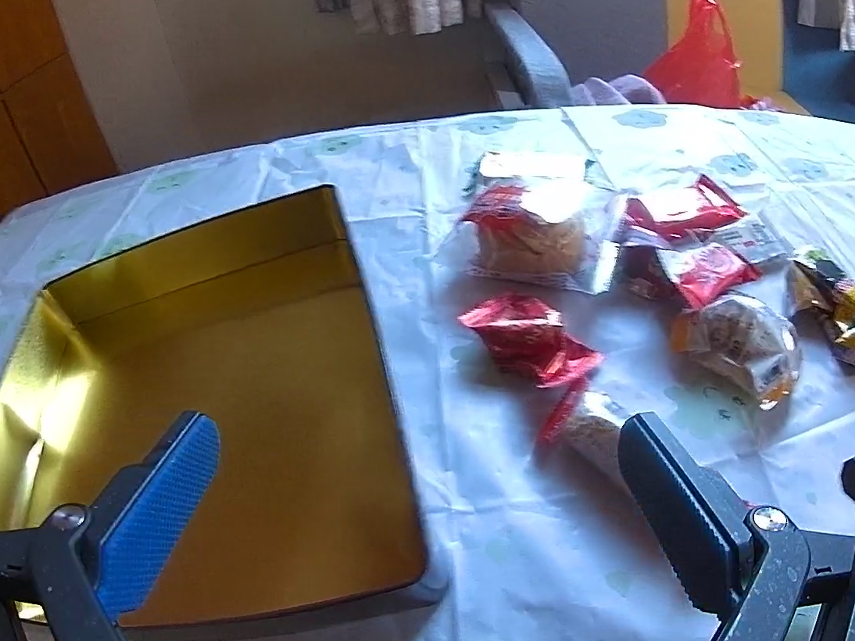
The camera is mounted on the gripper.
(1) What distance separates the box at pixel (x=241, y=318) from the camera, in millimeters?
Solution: 331 millimeters
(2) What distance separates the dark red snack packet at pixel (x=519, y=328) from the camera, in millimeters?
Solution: 265 millimeters
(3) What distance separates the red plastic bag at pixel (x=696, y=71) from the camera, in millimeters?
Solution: 672 millimeters
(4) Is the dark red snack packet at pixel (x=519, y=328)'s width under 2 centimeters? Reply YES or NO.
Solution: NO
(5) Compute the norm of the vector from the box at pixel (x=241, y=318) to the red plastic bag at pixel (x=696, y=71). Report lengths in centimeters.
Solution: 79.6 centimeters
